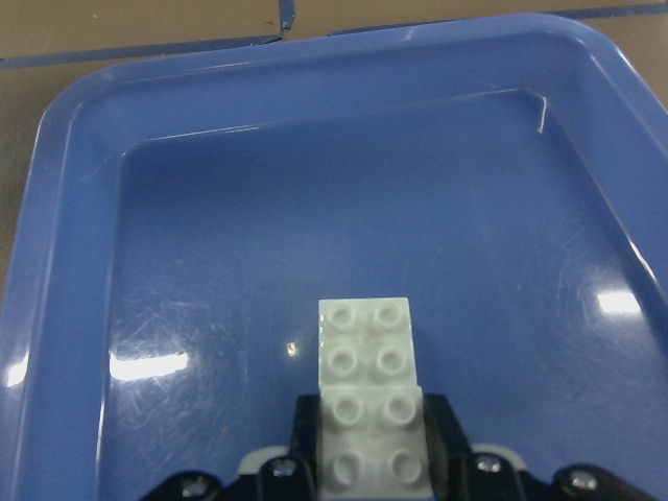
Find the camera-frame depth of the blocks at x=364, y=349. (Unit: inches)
The depth is 6.4 in.
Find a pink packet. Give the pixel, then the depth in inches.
I can't spot any pink packet.
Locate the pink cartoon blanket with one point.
I'd need a view that shows the pink cartoon blanket, and this one doesn't.
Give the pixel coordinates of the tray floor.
x=260, y=209
